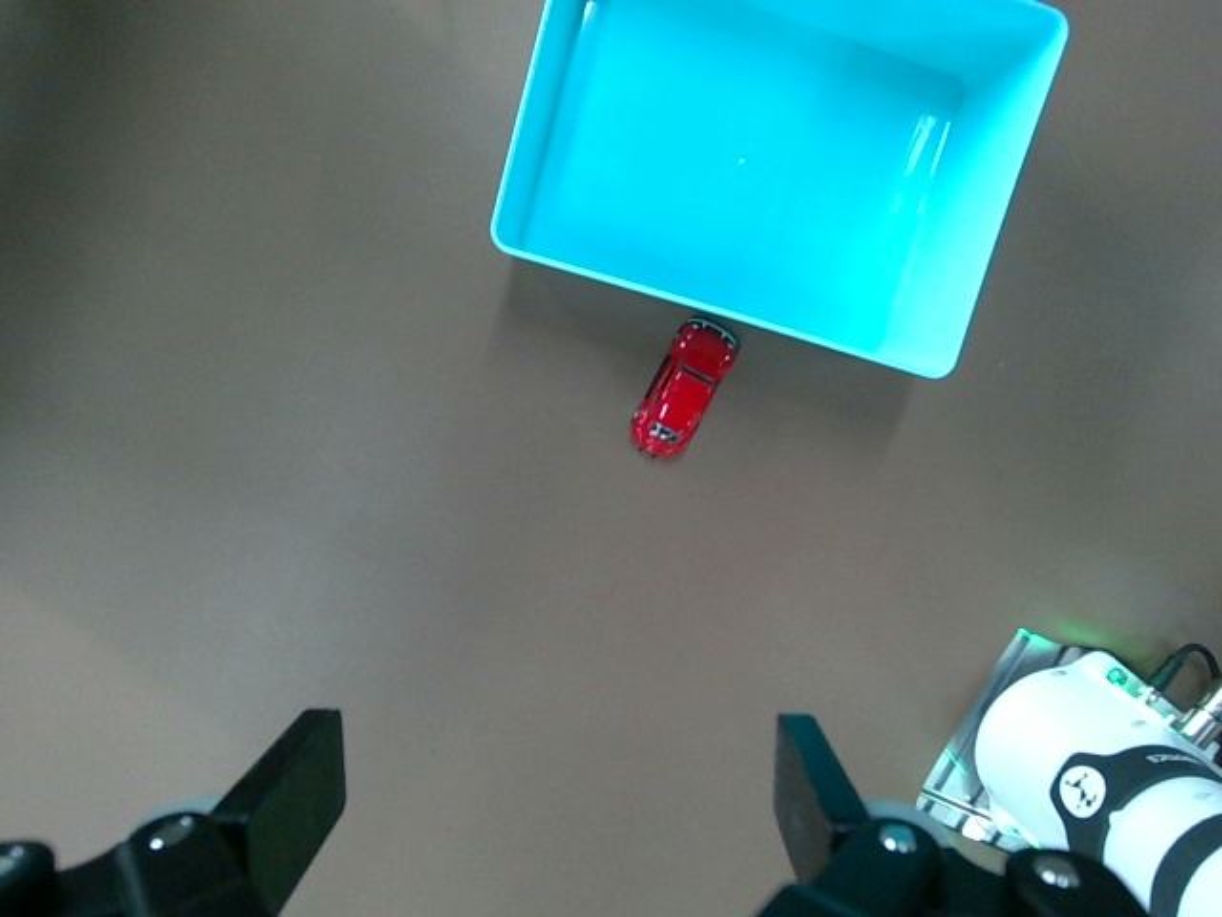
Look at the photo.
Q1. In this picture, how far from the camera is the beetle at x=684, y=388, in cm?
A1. Its depth is about 51.2 centimetres.

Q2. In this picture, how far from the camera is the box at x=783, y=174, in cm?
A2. Its depth is about 50.8 centimetres.

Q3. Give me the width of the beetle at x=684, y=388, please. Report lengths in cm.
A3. 4.3 centimetres wide.

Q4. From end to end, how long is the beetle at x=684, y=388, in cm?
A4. Somewhere around 10.2 centimetres.

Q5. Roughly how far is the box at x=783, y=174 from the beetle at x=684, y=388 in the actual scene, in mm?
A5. ~163 millimetres

